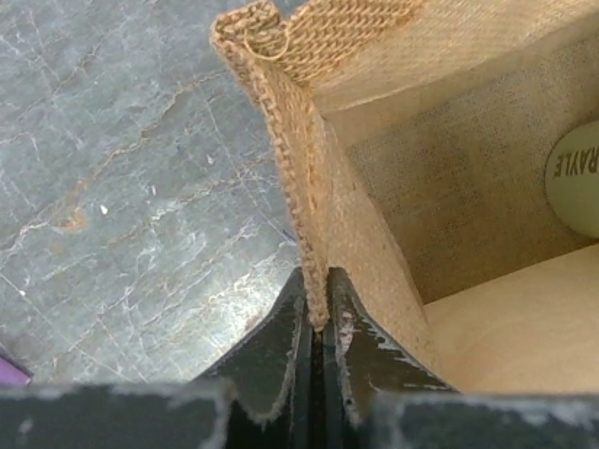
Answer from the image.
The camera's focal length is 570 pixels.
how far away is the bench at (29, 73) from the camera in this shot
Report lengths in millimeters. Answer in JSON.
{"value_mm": 354}

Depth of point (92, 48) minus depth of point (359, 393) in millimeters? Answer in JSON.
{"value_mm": 277}

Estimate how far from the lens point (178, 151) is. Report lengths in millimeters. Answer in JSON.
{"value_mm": 350}

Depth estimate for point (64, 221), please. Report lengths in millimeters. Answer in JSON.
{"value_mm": 356}

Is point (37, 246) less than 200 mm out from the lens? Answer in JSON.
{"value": false}

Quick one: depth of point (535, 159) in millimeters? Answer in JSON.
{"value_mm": 333}

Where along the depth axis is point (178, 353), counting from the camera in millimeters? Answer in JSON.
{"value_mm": 354}

